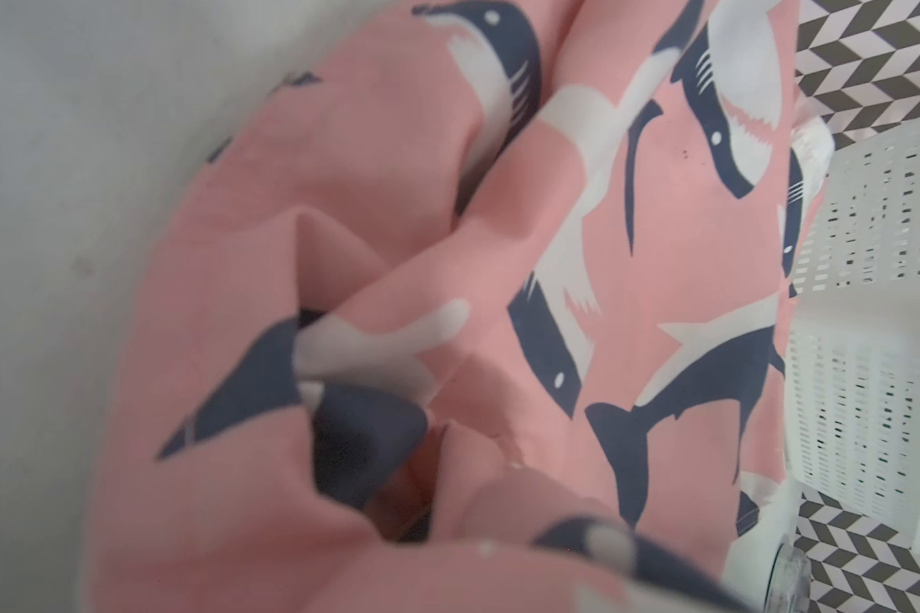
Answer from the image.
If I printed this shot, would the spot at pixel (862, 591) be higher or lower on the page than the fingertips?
Lower.
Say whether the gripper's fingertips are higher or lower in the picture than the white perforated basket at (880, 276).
Lower.
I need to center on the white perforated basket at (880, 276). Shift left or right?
Right.
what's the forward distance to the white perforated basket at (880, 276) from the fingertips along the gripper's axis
Approximately 22.7 centimetres.
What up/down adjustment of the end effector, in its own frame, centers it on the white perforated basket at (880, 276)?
Down: 3.8 centimetres.
